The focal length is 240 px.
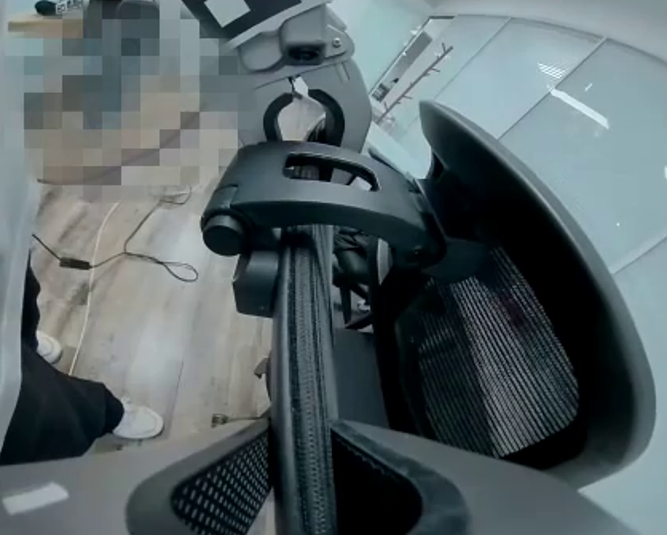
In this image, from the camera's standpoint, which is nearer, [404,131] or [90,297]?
[90,297]

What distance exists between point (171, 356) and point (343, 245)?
0.79 meters

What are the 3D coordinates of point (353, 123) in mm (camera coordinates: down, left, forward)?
(-111, -17, 179)

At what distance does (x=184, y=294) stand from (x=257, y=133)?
939 millimetres

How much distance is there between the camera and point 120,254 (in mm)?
804

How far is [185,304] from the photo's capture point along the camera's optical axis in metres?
0.88

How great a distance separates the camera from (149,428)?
516 millimetres

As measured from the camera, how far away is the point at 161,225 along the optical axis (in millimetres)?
1005

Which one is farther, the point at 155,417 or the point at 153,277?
the point at 153,277

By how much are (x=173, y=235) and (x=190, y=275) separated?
0.24 meters

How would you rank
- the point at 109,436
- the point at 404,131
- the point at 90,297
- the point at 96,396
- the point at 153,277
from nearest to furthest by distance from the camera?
the point at 96,396 → the point at 109,436 → the point at 90,297 → the point at 153,277 → the point at 404,131

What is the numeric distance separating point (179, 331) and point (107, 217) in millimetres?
663

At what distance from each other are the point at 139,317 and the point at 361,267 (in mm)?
871

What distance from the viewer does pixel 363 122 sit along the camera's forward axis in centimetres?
17.8

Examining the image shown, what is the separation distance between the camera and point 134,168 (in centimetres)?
108.6

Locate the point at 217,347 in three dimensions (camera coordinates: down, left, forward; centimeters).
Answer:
(31.1, 46.1, 85.5)

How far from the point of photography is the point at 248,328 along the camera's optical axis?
986 millimetres

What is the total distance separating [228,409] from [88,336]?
586mm

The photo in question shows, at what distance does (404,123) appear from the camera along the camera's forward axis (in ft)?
7.61

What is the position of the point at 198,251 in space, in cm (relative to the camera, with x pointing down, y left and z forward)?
(-9.2, 63.8, 105.4)

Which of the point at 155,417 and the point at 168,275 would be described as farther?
the point at 168,275

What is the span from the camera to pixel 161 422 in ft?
1.84

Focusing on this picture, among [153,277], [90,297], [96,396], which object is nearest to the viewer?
[96,396]
